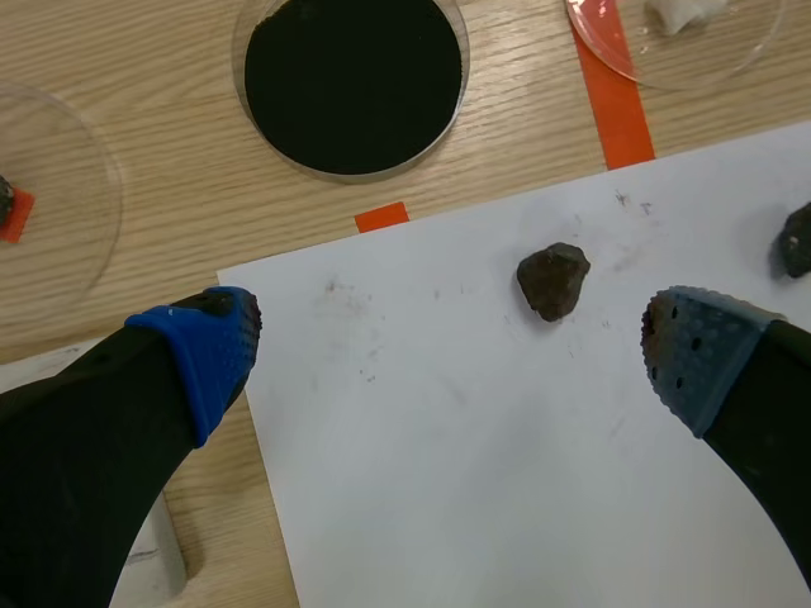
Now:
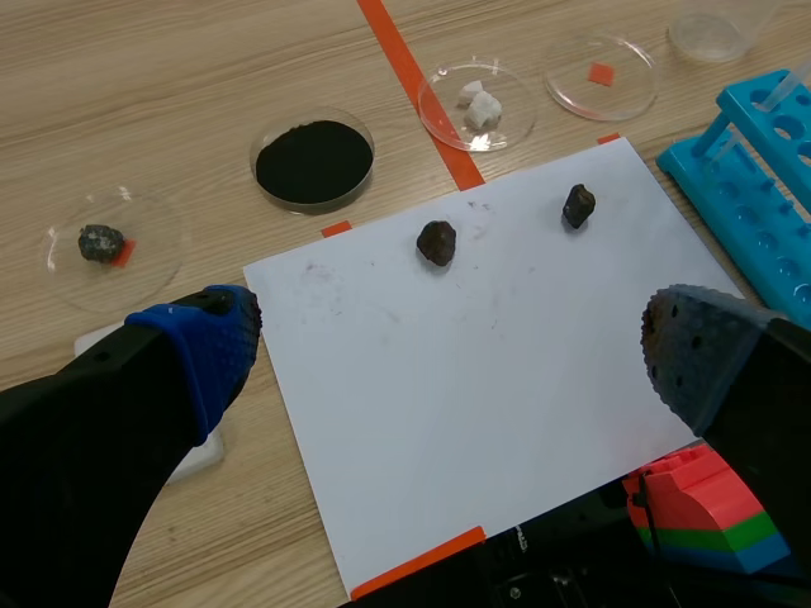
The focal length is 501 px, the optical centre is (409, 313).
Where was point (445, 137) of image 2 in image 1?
[602, 45]
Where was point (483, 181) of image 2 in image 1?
[652, 155]
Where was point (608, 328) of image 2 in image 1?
hidden
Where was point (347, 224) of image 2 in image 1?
[402, 211]
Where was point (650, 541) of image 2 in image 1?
out of view
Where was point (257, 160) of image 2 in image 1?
[248, 50]
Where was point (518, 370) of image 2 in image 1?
[636, 509]
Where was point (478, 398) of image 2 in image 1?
[566, 544]
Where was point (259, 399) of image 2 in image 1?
[240, 502]
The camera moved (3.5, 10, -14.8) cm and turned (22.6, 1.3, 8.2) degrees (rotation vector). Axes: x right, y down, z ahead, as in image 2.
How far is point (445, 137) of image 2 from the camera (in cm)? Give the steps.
Same point in image 1: (602, 45)
Lens distortion: small
With the camera's turn undone = (602, 45) rotated by (-22.6, -1.3, -8.2) degrees = (545, 245)
Parallax in y = 245 - 137 = 108 px
Pixels from centre = 245 - 313 = -68 px
Depth = (focal length * move down - pixels from centre * move ahead) / parallax = (501 * 10 - (-68) * (-14.8)) / 108 = (5010 - 1006.4) / 108 = 4003.6 / 108 = 37.1 cm
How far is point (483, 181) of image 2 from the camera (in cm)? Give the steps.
Same point in image 1: (652, 155)
Lens distortion: small
With the camera's turn undone = (652, 155) rotated by (-22.6, -1.3, -8.2) degrees = (616, 328)
Parallax in y = 328 - 181 = 147 px
Pixels from centre = 328 - 313 = 15 px
Depth = (focal length * move down - pixels from centre * move ahead) / parallax = (501 * 10 - 15 * (-14.8)) / 147 = (5010 - (-222)) / 147 = 5232 / 147 = 35.6 cm
